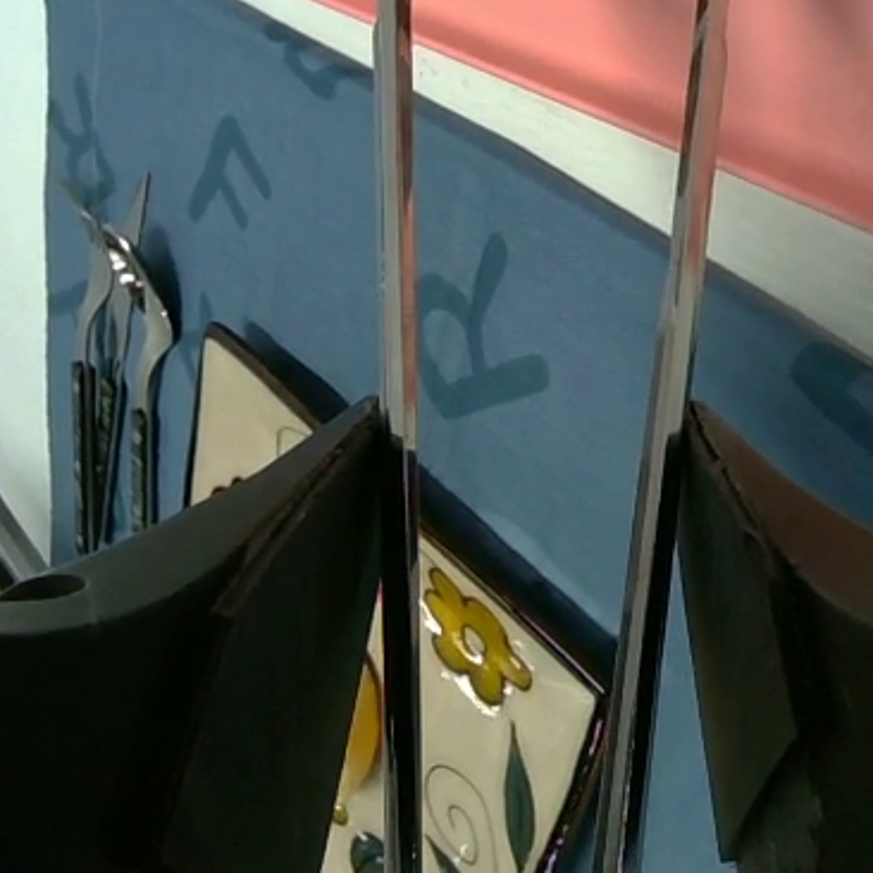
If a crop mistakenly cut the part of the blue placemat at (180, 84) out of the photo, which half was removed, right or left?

left

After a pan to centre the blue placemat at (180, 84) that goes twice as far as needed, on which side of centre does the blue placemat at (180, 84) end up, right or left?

right

